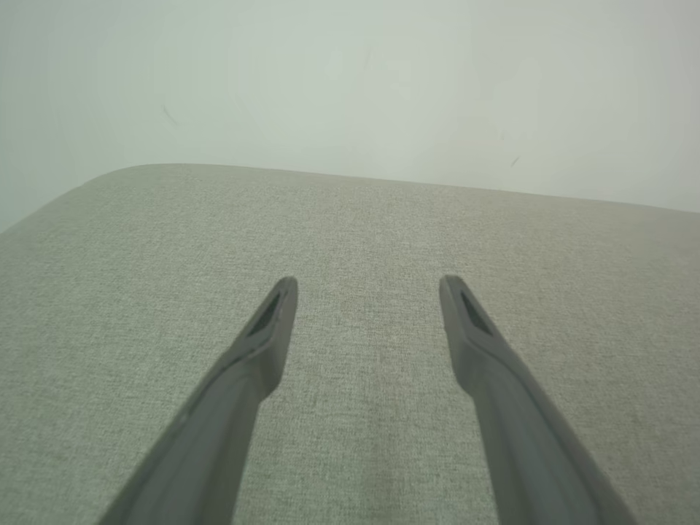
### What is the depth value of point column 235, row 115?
Looks like 593 millimeters.

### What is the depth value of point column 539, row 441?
Looks like 58 millimeters.

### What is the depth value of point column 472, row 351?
Looks like 80 millimeters.

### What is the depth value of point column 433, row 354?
Looks like 212 millimeters.

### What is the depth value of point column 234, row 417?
Looks like 69 millimeters.

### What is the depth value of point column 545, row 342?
Looks like 224 millimeters.

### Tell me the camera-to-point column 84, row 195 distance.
388 millimeters, roughly.

